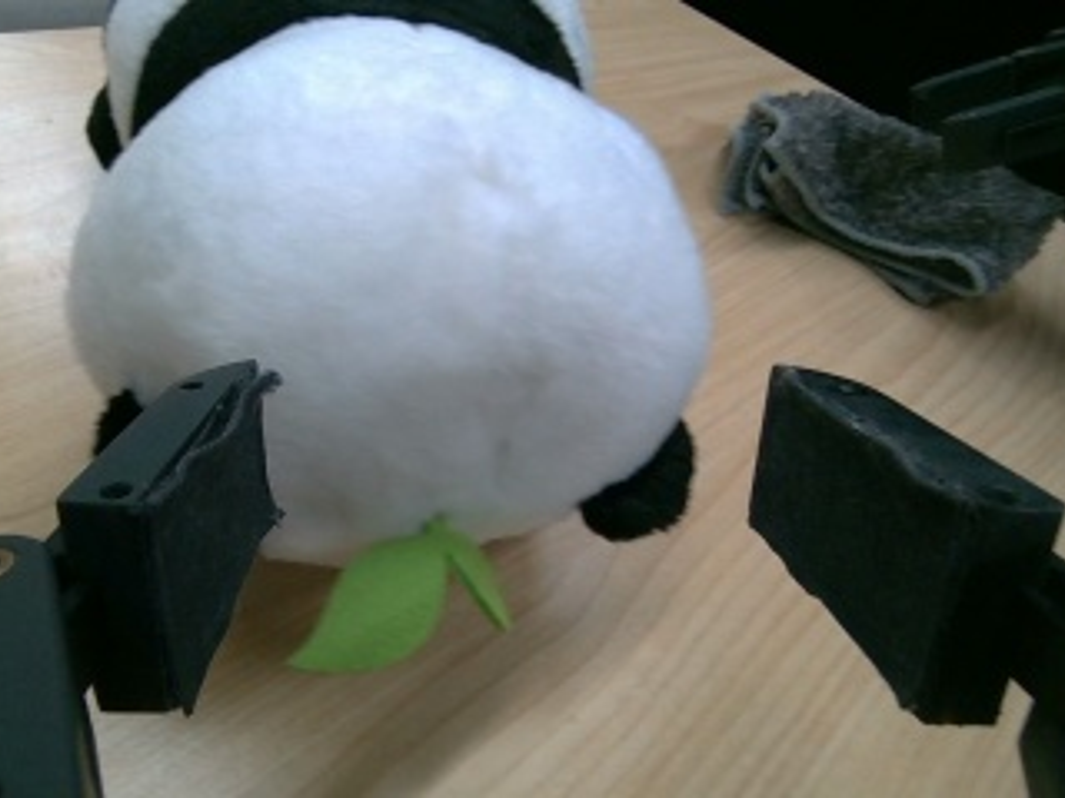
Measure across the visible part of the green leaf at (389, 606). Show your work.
Real size ≈ 2.0 cm
Endpoints: (371, 549), (405, 657)
Size in the image = √((405 - 371)² + (657 - 549)²) = 113 px
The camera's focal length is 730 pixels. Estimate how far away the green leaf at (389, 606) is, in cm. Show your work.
Distance from the camera = focal length · real size / size in the image = 730 · 2.0 / 113 = 12.9 cm
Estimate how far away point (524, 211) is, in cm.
12.2
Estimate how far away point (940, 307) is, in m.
0.354
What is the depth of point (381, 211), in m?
0.117
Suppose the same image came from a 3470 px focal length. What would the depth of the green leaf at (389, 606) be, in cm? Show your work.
Distance from the camera = focal length · real size / size in the image = 3470 · 2.0 / 113 = 61.4 cm
